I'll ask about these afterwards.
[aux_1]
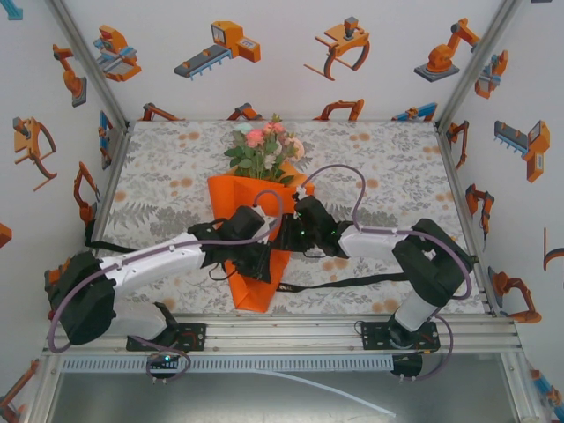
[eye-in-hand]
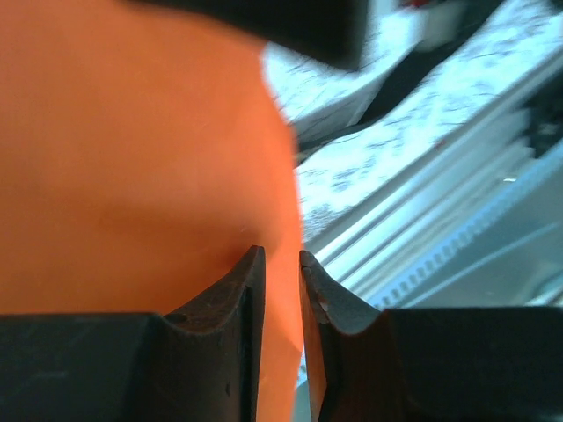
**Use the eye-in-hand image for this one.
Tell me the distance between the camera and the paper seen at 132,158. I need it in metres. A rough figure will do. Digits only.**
0.16

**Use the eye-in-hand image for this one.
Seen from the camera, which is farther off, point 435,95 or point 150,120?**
point 435,95

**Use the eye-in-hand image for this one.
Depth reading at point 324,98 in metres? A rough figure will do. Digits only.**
0.20

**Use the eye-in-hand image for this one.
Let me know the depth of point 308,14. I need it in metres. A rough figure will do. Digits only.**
0.08

